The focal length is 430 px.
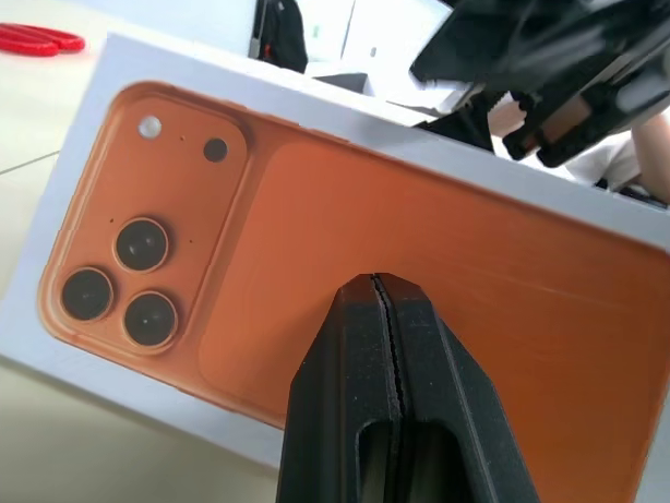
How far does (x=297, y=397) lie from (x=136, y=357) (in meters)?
0.070

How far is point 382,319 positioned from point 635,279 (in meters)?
0.071

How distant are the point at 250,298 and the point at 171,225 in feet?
0.099

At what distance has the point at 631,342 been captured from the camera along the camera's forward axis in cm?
10.0

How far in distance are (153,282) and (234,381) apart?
0.114 ft

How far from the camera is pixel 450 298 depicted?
104mm

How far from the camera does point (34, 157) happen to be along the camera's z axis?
25.3cm

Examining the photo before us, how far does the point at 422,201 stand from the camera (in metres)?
0.108

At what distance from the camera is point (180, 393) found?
0.376 feet

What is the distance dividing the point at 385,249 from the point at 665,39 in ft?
0.329

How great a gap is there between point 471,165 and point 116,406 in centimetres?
11.5

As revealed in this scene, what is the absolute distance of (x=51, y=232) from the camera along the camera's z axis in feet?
0.397

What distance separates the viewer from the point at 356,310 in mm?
74

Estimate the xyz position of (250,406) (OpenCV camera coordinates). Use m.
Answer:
(-0.022, 0.041, 0.113)

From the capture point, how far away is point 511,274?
103mm

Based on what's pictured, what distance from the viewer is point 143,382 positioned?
0.378 ft

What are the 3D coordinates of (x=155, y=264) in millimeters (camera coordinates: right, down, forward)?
(-49, 4, 117)

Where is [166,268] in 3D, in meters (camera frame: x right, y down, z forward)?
(-0.046, 0.005, 0.116)
